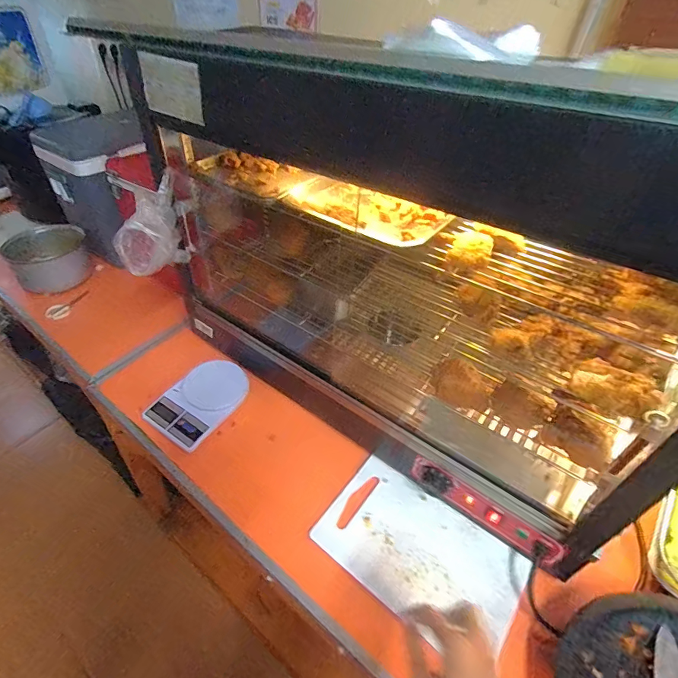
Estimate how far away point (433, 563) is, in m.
0.66
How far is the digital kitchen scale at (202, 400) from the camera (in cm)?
88.5
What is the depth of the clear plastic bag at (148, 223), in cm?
76.6
